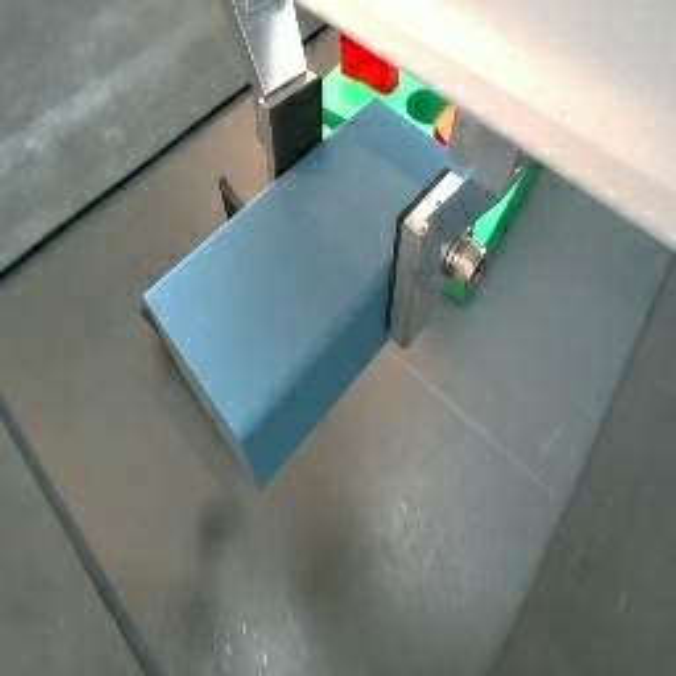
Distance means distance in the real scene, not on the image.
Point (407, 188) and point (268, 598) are 23.2 centimetres apart.
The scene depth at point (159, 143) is 48.4 centimetres.
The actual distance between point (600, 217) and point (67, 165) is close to 56.4 centimetres.
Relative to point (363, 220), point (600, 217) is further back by 29.3 centimetres.
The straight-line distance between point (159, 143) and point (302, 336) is 45.5 centimetres.
